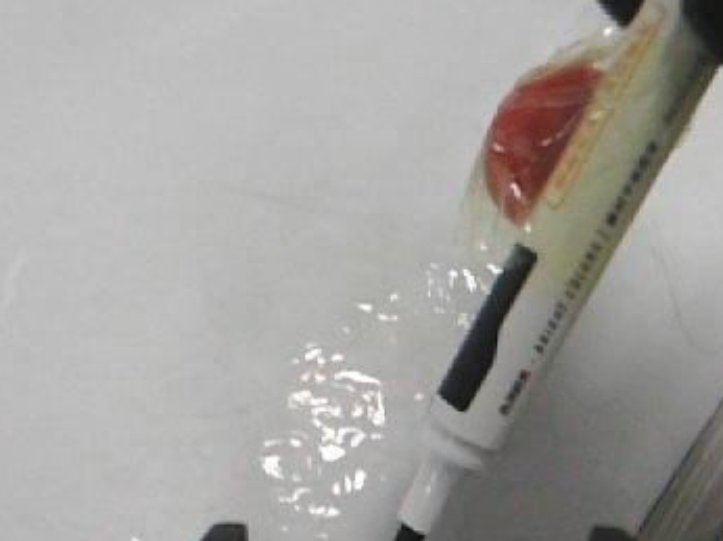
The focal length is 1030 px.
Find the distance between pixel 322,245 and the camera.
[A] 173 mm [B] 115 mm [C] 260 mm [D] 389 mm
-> C
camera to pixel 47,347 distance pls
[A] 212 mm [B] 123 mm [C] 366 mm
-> A
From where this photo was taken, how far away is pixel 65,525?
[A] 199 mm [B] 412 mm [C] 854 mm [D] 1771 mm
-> A
